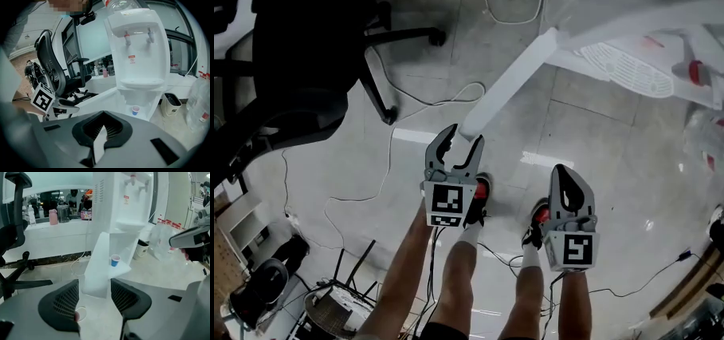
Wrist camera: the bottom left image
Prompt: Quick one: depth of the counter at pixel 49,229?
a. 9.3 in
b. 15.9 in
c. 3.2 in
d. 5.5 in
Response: b

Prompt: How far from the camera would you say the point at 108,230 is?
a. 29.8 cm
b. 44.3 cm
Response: a

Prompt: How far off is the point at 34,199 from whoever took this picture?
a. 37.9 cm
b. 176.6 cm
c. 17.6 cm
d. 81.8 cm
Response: a

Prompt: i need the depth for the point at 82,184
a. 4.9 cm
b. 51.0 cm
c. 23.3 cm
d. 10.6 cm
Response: b

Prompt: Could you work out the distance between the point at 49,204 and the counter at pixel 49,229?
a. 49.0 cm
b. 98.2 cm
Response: a

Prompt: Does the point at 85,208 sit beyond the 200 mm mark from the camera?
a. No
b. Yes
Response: b

